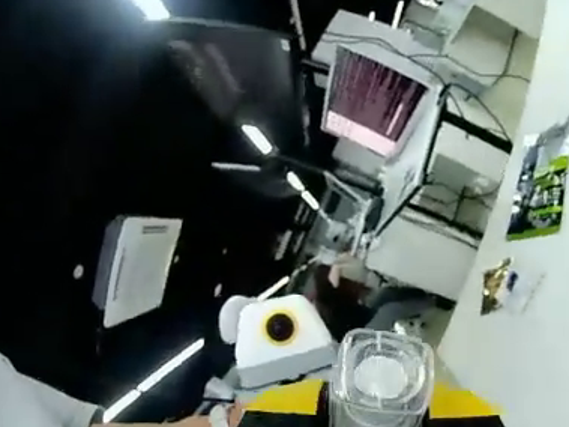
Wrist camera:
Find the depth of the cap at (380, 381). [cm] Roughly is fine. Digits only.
9

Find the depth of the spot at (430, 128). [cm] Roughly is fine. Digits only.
55

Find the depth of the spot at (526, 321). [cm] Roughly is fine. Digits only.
22

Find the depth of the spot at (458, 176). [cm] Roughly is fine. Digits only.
180

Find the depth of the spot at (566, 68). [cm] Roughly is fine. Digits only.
28

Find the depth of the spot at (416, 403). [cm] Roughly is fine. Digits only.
8

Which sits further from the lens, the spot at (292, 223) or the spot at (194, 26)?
spot at (292, 223)

